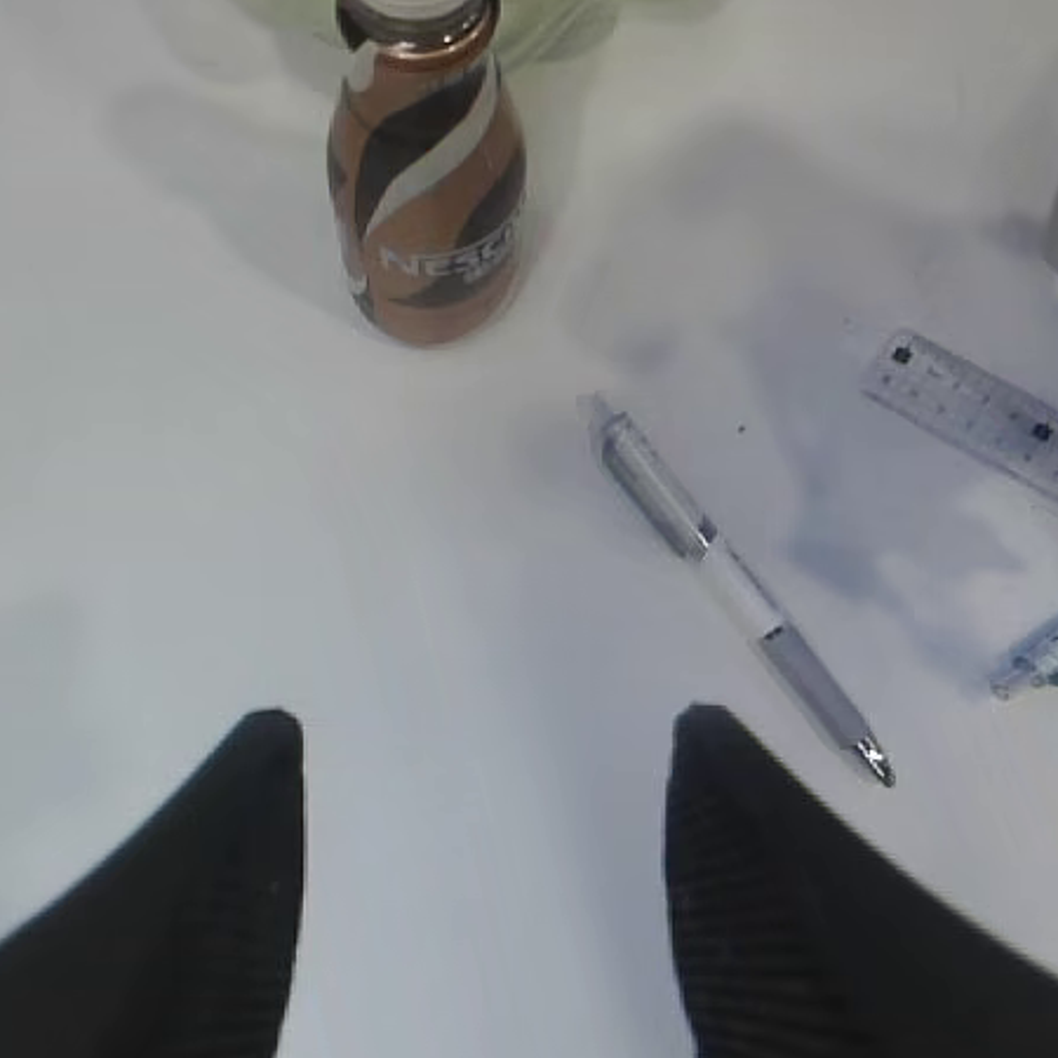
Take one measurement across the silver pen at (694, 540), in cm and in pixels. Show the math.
Physical size ≈ 15.1 cm
Edges: (583, 400), (890, 787)
Apparent size = √((890 - 583)² + (787 - 400)²) = 494 px
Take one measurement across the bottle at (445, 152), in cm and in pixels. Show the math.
Physical size ≈ 5.3 cm
Edges: (330, 152), (525, 152)
Apparent size = 525 - 330 = 195 px
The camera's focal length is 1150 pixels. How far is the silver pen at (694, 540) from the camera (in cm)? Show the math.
Depth = focal length · physical size / apparent size = 1150 · 15.1 / 494 = 35.2 cm
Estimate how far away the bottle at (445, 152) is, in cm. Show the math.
Depth = focal length · physical size / apparent size = 1150 · 5.3 / 195 = 31.3 cm
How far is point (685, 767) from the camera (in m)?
0.109
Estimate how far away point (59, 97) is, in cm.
41.9
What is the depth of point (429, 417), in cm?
38.2
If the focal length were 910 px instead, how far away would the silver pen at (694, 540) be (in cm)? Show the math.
Depth = focal length · physical size / apparent size = 910 · 15.1 / 494 = 27.8 cm
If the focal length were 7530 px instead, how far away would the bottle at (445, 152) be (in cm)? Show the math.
Depth = focal length · physical size / apparent size = 7530 · 5.3 / 195 = 204.7 cm
